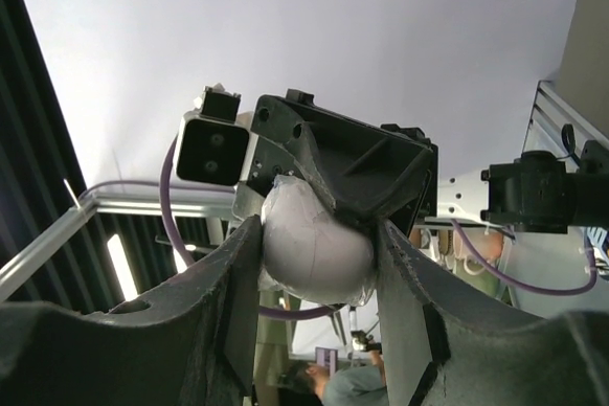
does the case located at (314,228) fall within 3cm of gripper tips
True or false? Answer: True.
